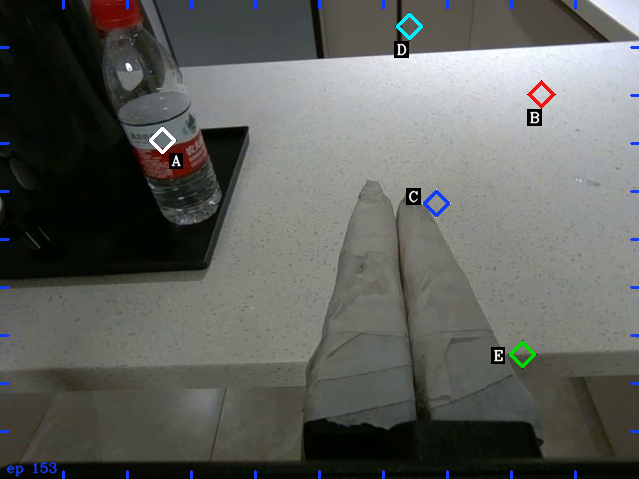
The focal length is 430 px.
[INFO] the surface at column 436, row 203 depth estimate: 42.7 cm
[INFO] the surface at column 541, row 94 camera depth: 55.7 cm
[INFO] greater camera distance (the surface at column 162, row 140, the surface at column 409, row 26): the surface at column 409, row 26
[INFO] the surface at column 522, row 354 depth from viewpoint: 30.5 cm
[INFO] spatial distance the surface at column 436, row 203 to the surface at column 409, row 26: 165.0 cm
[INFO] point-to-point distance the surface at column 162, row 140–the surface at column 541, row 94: 48.7 cm
